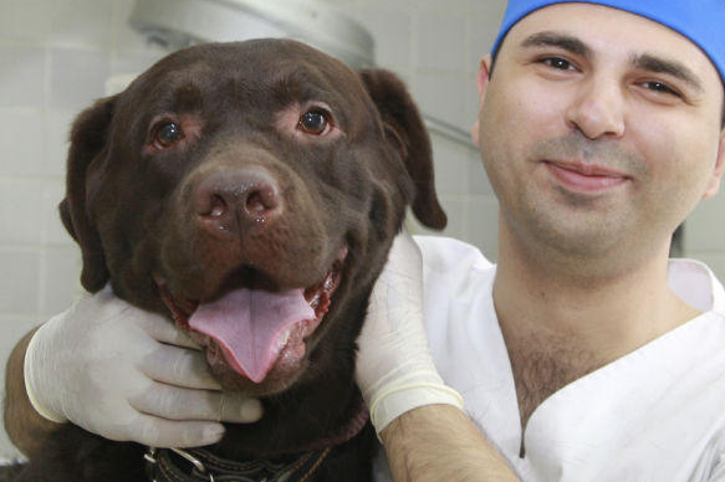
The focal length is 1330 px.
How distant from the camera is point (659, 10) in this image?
1.43 metres

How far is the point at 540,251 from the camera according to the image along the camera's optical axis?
1507 mm

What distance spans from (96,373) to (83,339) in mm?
67

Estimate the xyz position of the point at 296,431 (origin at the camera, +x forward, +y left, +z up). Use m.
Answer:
(1.37, 0.07, -0.19)

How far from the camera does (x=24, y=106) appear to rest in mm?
3297

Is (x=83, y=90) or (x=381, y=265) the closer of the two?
(x=381, y=265)

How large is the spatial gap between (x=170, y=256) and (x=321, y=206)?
0.52 feet

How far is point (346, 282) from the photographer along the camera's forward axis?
1326 millimetres

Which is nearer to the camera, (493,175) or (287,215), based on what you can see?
(287,215)

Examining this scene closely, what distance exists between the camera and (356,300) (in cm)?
139

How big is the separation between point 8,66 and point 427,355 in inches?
87.7

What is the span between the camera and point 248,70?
4.44ft

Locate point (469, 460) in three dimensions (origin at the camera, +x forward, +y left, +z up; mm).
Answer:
(1188, -95, -194)

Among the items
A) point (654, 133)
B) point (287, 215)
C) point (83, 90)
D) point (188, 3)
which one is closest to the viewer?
point (287, 215)

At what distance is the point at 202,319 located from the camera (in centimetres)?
124

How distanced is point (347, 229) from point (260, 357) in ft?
0.57

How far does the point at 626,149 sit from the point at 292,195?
0.41 metres

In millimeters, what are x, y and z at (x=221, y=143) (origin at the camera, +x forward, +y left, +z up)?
(1285, 136, 95)

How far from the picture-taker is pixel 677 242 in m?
3.13

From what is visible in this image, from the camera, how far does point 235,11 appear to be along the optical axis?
2495mm

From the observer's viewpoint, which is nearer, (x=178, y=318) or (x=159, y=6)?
(x=178, y=318)

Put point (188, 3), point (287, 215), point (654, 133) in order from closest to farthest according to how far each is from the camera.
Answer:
point (287, 215), point (654, 133), point (188, 3)

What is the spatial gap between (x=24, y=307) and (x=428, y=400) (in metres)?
2.20
